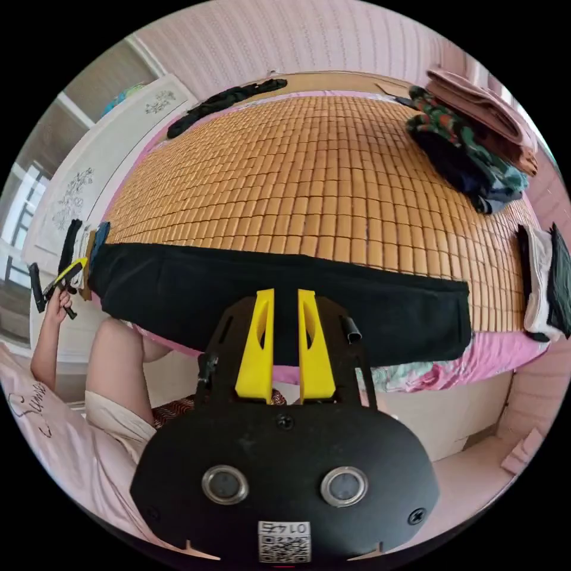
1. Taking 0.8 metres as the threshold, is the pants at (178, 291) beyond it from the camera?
no
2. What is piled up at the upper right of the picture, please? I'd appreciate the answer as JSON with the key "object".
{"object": "stack of folded fabric items"}
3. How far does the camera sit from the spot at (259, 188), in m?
0.348 metres
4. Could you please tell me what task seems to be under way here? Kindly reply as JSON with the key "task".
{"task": "folding clothes"}
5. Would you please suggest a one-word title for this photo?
Laundry
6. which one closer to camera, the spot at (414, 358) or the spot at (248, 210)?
the spot at (414, 358)
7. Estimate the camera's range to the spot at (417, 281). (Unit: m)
0.221 metres
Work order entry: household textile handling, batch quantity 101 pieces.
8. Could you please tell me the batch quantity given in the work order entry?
101 pieces
